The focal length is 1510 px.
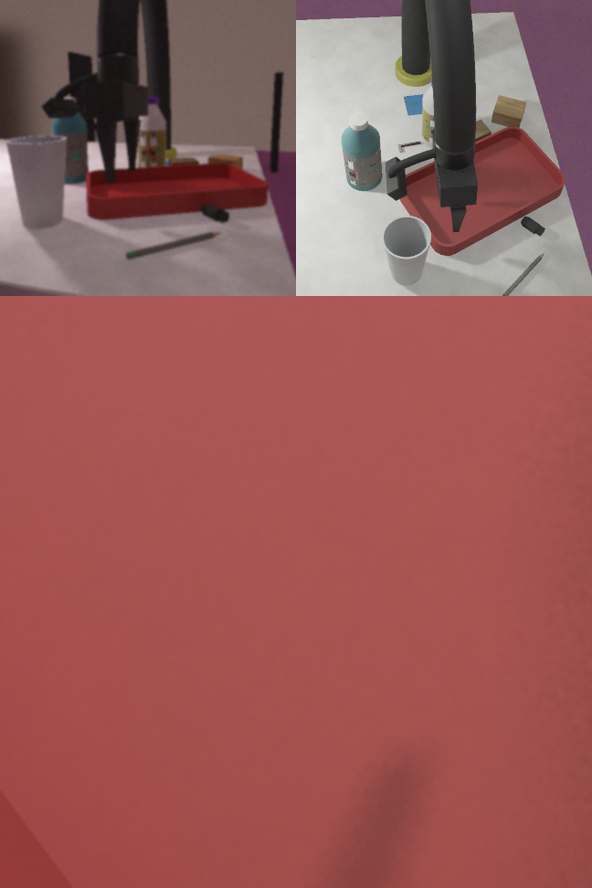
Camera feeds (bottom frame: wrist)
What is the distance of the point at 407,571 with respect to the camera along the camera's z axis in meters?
0.182

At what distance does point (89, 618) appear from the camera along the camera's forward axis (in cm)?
18.4

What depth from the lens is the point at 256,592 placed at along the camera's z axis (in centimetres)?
18.3

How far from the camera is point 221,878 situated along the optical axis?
219 millimetres

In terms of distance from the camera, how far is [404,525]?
177 mm

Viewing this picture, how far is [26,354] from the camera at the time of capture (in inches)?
6.23

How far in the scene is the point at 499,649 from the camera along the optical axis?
0.628ft

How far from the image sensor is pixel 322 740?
0.201m
